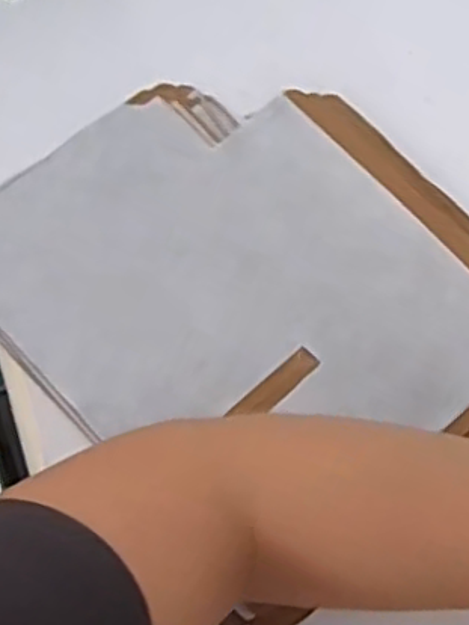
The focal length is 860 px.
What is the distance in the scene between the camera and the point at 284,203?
0.434m

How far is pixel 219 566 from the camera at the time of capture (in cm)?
25.9

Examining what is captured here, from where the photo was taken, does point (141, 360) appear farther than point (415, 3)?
No

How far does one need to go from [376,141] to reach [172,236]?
120mm

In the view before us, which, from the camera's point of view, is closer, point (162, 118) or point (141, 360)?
point (141, 360)

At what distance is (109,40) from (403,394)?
275 mm

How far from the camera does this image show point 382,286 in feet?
1.346

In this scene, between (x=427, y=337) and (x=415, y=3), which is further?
(x=415, y=3)

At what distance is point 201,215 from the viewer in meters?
0.436

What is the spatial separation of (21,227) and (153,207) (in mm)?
64

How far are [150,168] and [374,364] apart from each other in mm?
154

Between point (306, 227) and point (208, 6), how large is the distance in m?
0.165

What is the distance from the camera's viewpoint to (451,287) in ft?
1.338

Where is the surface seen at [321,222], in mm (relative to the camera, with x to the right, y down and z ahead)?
(43, -44, 426)

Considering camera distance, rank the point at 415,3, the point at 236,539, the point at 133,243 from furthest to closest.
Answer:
the point at 415,3 → the point at 133,243 → the point at 236,539

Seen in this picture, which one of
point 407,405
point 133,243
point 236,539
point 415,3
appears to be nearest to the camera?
point 236,539

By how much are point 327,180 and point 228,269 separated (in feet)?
0.228

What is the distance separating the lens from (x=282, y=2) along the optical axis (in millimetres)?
509

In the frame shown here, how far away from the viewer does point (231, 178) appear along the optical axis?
0.445 metres

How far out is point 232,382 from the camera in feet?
1.308

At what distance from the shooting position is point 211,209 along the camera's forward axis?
0.437m

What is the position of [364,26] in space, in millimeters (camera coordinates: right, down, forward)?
(74, -160, 500)

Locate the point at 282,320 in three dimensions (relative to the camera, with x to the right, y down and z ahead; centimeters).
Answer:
(2.3, 0.4, 40.5)
